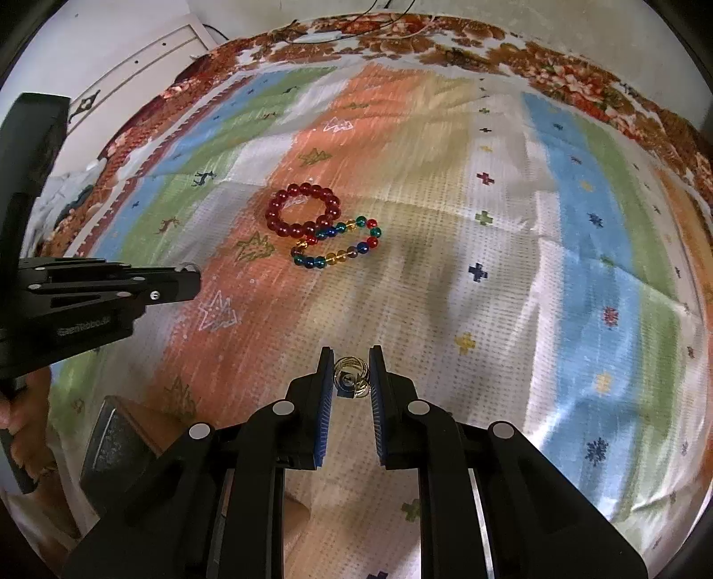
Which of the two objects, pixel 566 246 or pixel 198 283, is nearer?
pixel 198 283

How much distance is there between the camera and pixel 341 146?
0.291 metres

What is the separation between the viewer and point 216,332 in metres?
0.201

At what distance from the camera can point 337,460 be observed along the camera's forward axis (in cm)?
15.1

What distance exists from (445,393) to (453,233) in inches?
5.07

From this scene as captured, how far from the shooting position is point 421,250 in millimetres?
214

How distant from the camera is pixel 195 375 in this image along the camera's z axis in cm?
18.6

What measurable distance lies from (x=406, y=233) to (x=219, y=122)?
417 millimetres

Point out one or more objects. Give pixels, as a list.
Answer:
- white cabinet [134,71]
- gold wire-like ornament [351,379]
- red bracelet [303,209]

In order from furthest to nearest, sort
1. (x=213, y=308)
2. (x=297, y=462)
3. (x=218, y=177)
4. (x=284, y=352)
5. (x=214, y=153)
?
(x=214, y=153) → (x=218, y=177) → (x=213, y=308) → (x=284, y=352) → (x=297, y=462)

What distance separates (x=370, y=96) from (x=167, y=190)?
33.5 centimetres

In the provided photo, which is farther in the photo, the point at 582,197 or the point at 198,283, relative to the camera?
the point at 582,197

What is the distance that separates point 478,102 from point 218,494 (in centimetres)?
50.2

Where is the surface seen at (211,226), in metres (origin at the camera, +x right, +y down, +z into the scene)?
(-0.152, -0.069, 0.255)

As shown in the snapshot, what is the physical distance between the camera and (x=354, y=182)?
0.847 feet

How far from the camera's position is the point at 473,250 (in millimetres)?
207

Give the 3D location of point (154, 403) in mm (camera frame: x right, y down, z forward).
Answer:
(-173, 96, 174)

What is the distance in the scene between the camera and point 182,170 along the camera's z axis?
321mm
